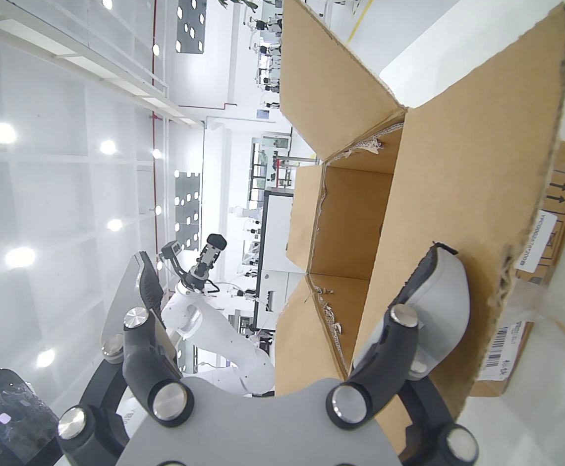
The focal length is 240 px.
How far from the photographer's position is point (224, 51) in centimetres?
485.5

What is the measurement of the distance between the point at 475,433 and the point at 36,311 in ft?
15.724

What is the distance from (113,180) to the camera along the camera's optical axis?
4.258 m

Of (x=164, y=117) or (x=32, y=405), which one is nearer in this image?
(x=32, y=405)

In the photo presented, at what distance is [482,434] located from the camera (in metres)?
0.252

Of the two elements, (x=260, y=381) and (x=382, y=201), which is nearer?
(x=382, y=201)

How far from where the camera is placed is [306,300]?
408mm

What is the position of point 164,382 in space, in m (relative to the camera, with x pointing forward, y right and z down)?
(0.063, -0.032, 0.041)

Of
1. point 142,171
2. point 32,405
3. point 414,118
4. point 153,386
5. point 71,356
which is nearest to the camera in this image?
point 153,386

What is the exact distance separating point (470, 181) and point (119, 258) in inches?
220.07

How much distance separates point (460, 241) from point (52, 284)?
4862 millimetres

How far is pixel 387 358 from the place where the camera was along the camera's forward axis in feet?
0.234

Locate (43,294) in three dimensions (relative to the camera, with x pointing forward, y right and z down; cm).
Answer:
(320.5, -349.2, 93.1)

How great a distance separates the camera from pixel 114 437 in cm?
6.2

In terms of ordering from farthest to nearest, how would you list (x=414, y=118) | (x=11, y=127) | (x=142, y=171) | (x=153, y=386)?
(x=142, y=171) > (x=11, y=127) > (x=414, y=118) > (x=153, y=386)

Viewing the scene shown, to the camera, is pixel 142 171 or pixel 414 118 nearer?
pixel 414 118

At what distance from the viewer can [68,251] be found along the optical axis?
3.550 meters

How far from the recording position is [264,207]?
38.86 inches

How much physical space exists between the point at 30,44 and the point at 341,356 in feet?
15.568

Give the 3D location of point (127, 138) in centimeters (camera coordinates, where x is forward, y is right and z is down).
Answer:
(445.5, -307.0, -181.0)

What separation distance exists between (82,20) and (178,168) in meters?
3.234

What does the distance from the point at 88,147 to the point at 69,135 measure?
0.360 m

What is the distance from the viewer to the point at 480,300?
0.308ft
